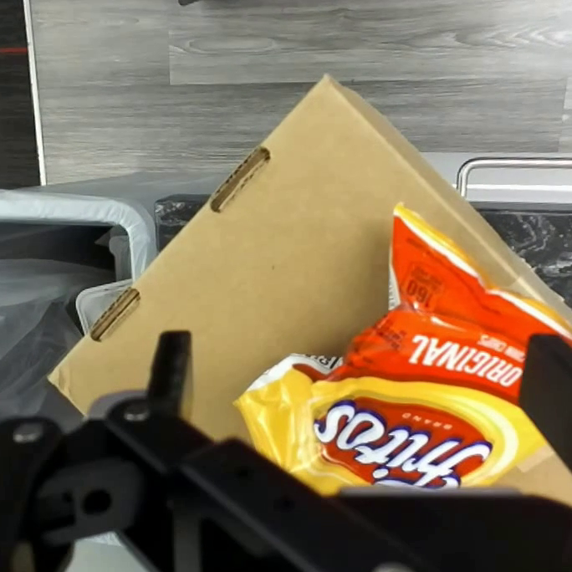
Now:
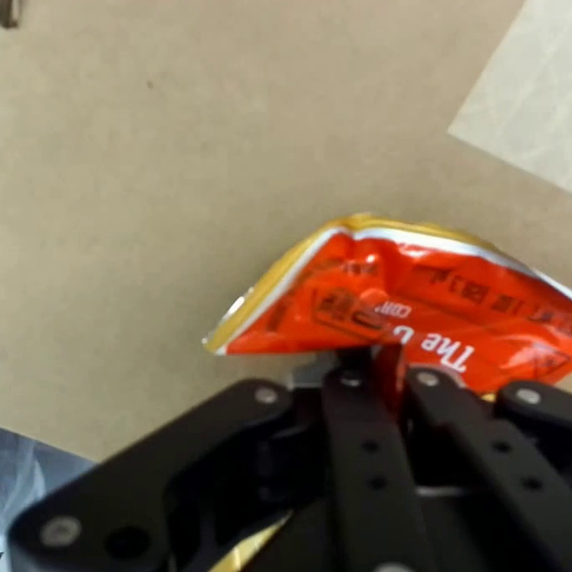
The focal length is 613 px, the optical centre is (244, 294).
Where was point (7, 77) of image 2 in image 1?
[200, 232]
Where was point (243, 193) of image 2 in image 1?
[296, 340]
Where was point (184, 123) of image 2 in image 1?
[281, 292]
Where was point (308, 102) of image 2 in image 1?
[351, 309]
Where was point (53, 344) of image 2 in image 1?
[144, 377]
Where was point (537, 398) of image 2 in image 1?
on the gripper
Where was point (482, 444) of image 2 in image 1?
on the gripper
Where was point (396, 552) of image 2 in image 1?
on the gripper
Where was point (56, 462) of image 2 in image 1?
hidden
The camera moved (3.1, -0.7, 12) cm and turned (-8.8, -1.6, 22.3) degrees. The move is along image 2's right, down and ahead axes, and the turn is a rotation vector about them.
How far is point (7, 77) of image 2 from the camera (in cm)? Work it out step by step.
Same point in image 1: (200, 232)
Lens distortion: small
With the camera's turn undone = (200, 232) rotated by (8.8, 1.6, -22.3) degrees = (177, 156)
Shift in x = 177 - 7 = 170 px
Pixels from centre = 177 - 244 = -67 px
Depth = (focal length * move right - pixels from centre * move ahead) / shift = (613 * 3.1 - (-67) * 12) / 170 = (1900.3 - (-804)) / 170 = 2704.3 / 170 = 15.9 cm
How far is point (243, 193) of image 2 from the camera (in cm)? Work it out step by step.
Same point in image 1: (296, 340)
Lens distortion: small
With the camera's turn undone = (296, 340) rotated by (8.8, 1.6, -22.3) degrees = (309, 221)
Shift in x = 309 - 243 = 66 px
Pixels from centre = 309 - 244 = 65 px
Depth = (focal length * move right - pixels from centre * move ahead) / shift = (613 * 3.1 - 65 * 12) / 66 = (1900.3 - 780) / 66 = 1120.3 / 66 = 17.0 cm
